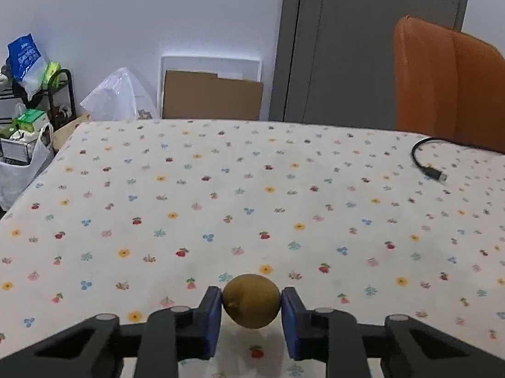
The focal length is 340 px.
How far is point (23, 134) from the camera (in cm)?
118.2
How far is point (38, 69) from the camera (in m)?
1.250
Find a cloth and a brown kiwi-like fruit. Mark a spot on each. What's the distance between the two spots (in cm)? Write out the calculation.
Cloth: pixel (141, 215), depth ≈ 23.2 cm
Brown kiwi-like fruit: pixel (250, 298), depth ≈ 14.2 cm
Difference across the image ≈ 8.5 cm
Depth difference = 23.2 - 14.2 = 9.0 cm
Distance = sqrt(difference across the image^2 + depth difference^2) = sqrt(8.5^2 + 9.0^2) = 12.4 cm
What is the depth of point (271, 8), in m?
1.282
